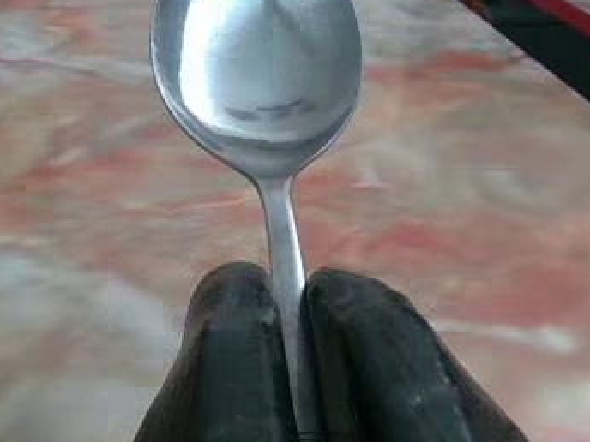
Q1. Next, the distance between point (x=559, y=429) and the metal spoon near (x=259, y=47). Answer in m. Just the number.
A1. 0.173

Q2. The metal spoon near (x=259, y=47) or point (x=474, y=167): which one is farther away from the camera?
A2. point (x=474, y=167)

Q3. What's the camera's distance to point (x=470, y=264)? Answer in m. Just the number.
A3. 0.312

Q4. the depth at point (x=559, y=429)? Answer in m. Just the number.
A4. 0.235

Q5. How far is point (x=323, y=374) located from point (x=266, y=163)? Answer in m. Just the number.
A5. 0.059

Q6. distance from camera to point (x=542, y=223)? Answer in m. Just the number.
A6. 0.346

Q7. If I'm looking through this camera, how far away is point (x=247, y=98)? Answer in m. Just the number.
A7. 0.130

